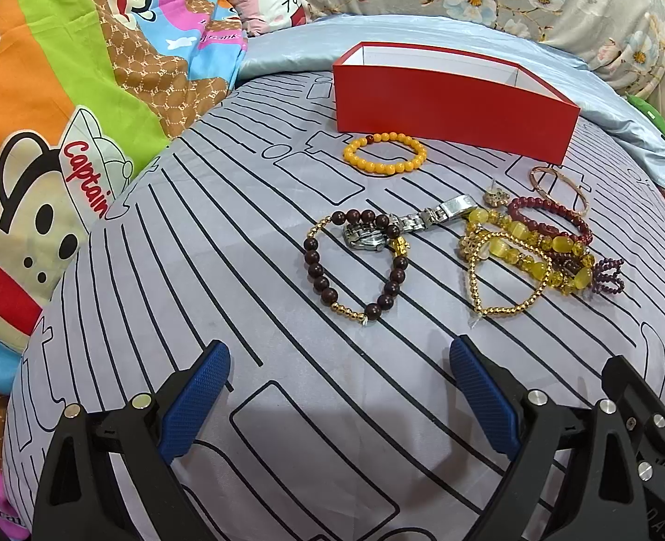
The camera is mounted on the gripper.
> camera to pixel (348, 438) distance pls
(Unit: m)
0.099
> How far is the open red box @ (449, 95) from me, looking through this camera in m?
0.187
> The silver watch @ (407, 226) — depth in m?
0.162
